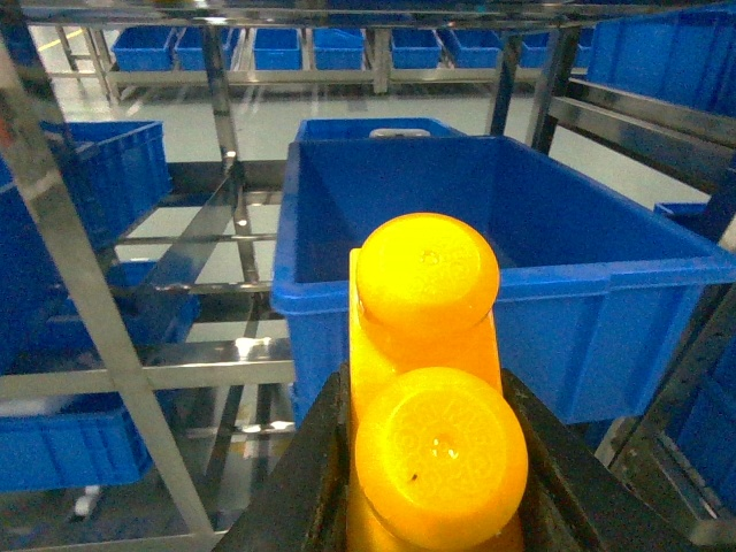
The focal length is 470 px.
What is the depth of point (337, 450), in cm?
7.1
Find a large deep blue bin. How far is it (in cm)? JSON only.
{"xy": [604, 278], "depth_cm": 32.9}
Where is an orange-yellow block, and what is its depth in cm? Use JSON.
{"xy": [438, 470], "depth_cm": 6.4}
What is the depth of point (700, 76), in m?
0.812
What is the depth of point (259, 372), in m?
0.527
